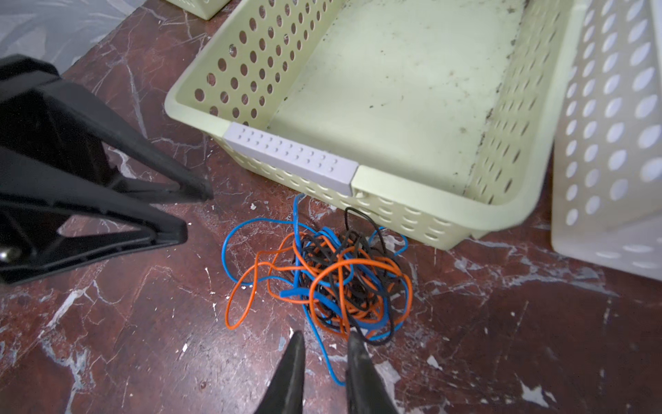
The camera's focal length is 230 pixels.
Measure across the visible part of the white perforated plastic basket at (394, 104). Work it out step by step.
True span ≈ 18.1 cm
Edges: (189, 124), (555, 124)
Apparent span = 555 - 189 = 366 px
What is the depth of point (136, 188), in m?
0.144
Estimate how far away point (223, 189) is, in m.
0.227
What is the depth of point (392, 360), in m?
0.145
